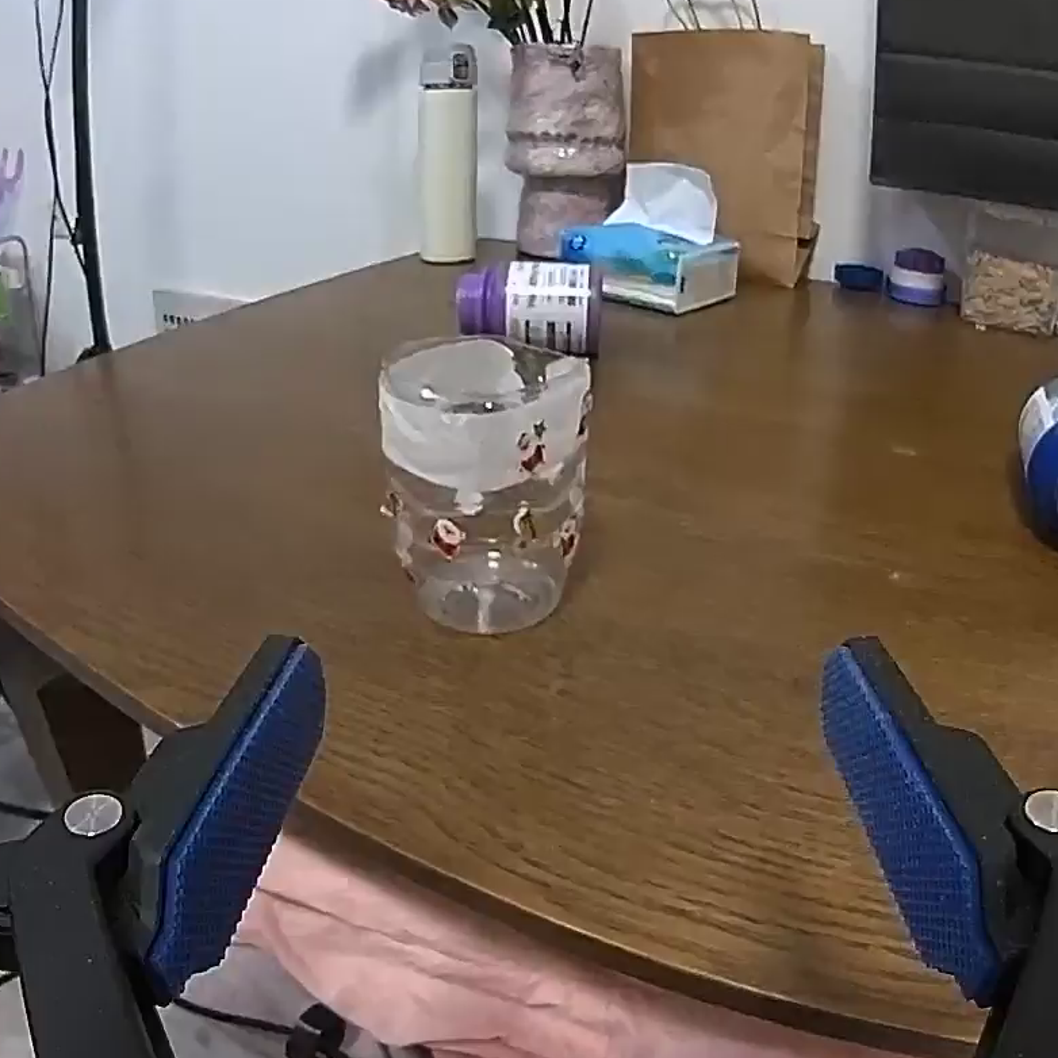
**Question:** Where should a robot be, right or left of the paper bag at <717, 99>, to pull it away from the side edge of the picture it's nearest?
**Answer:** Left

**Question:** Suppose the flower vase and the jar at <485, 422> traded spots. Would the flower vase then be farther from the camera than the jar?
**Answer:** No

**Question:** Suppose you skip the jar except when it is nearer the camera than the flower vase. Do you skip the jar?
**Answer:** No

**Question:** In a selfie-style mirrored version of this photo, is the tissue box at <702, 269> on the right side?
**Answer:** No

